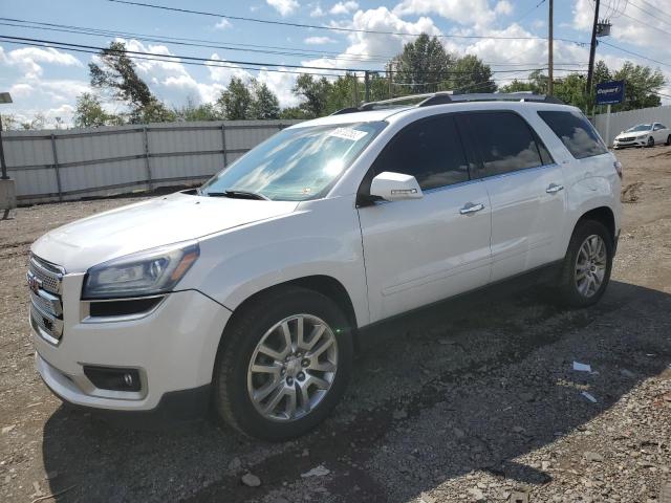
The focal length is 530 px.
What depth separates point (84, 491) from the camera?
2605mm

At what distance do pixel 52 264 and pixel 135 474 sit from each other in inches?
45.0

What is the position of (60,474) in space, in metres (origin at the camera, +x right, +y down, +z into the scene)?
(-1.42, 1.15, 2.75)

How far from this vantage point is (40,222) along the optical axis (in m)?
11.6

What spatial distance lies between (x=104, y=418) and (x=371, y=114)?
2.53 metres

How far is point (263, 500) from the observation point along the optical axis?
2.50 meters

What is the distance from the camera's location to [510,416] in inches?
123

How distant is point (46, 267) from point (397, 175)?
1932mm

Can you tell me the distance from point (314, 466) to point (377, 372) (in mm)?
1125

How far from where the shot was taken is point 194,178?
19.6 metres

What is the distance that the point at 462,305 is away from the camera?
3756 mm

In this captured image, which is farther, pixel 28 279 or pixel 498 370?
pixel 498 370

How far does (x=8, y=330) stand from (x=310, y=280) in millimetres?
3388

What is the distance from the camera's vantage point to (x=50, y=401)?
3504mm

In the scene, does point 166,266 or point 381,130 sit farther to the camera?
point 381,130

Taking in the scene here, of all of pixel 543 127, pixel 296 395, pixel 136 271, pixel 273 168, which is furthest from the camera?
pixel 543 127

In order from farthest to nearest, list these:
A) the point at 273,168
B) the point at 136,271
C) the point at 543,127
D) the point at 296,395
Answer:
the point at 543,127 > the point at 273,168 > the point at 296,395 > the point at 136,271

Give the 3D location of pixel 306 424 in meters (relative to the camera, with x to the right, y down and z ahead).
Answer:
(-0.16, 0.96, 2.96)

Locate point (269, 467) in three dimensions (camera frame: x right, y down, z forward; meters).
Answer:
(-0.33, 1.11, 2.73)

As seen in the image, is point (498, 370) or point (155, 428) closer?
point (155, 428)

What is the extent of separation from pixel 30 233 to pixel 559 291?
31.2 ft

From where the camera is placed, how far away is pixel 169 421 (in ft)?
8.37

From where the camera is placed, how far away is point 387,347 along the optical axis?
4180mm
